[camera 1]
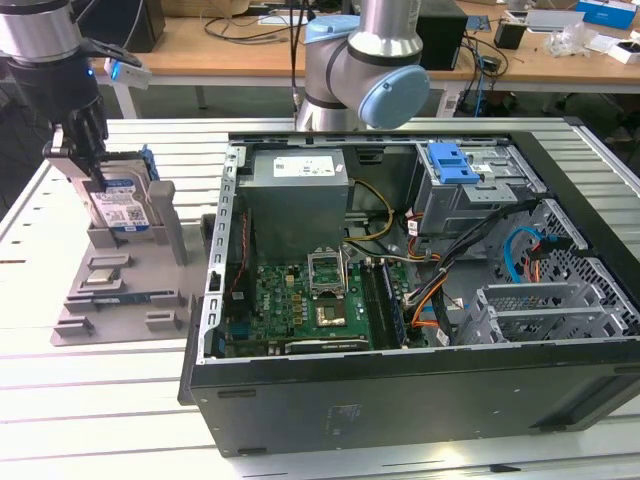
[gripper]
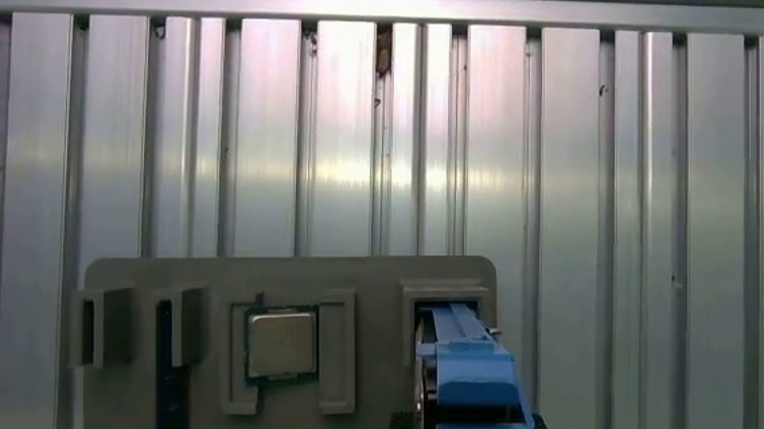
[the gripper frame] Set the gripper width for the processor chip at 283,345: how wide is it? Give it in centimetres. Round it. Approximately 3 centimeters
